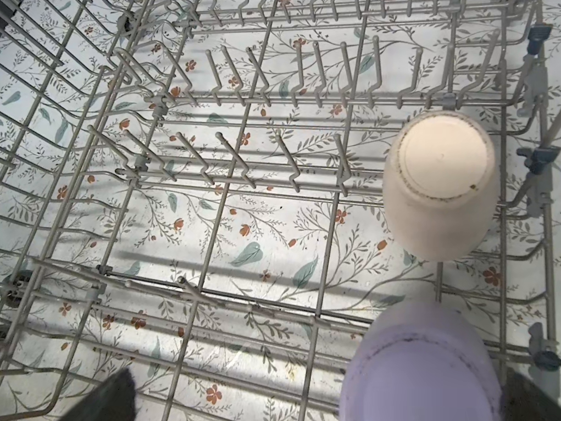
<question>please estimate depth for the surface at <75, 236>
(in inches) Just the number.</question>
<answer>17.7</answer>
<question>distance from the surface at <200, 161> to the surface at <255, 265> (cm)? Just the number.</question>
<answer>12.6</answer>
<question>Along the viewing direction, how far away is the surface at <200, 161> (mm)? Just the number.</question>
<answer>410</answer>
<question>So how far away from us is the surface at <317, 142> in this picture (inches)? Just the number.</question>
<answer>15.1</answer>
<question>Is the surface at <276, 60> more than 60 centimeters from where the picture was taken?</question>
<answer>No.</answer>
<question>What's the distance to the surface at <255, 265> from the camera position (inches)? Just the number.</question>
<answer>14.3</answer>
